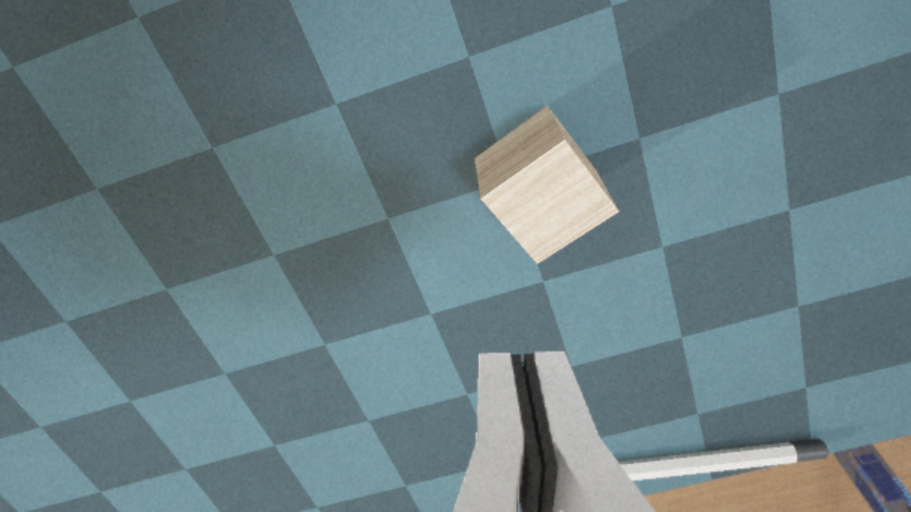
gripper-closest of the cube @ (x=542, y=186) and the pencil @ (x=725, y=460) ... cube
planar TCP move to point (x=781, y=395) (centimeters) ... right: 14.0 / down: 11.6
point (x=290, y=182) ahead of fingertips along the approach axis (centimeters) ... 10.9
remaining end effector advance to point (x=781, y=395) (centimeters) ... 10.5
